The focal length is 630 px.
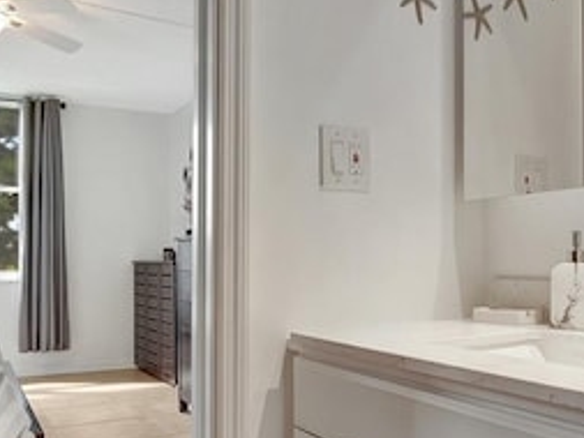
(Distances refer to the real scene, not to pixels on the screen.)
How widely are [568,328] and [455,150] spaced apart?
0.49 meters

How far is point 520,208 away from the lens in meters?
1.51

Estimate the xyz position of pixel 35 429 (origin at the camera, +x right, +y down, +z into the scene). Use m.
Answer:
(-0.98, 0.81, 2.38)

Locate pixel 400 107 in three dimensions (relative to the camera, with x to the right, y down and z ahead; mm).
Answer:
(248, -249, 1441)

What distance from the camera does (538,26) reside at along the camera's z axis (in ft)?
4.83

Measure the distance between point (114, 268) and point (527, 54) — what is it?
182 inches

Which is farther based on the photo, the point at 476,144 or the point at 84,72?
the point at 84,72

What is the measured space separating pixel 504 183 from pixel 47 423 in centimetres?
325

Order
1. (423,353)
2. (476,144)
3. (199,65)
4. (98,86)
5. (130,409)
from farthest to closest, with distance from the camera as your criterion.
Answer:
(98,86), (130,409), (476,144), (199,65), (423,353)

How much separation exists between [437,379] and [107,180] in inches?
197

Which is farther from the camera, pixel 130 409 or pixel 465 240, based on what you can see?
pixel 130 409

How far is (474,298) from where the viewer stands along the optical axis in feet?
5.13

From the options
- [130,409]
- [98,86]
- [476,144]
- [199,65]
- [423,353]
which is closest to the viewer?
[423,353]

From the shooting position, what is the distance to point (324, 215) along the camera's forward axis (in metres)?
1.32

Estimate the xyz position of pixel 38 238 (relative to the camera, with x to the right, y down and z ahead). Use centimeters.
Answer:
(-201, 17, 504)

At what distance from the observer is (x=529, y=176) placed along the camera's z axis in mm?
1445

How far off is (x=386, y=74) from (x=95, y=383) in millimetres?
4153

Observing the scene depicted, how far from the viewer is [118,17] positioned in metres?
3.52

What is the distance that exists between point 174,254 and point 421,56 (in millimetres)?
3375

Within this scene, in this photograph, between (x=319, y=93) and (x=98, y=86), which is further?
(x=98, y=86)

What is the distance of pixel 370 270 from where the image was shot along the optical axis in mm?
1374

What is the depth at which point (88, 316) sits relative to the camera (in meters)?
5.37

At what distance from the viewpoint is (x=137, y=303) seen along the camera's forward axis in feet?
17.9
